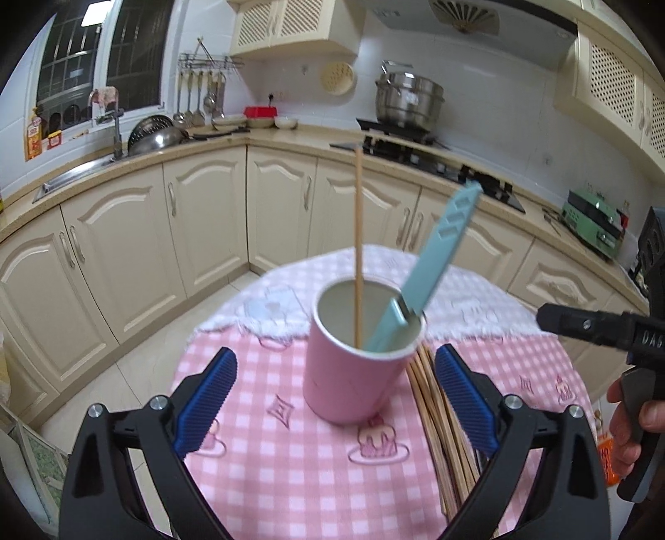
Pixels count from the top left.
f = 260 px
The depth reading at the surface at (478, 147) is 101.7 centimeters.
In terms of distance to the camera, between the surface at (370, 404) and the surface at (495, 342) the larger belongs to the surface at (495, 342).
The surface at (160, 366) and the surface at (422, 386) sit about 110.9 centimeters from each other.
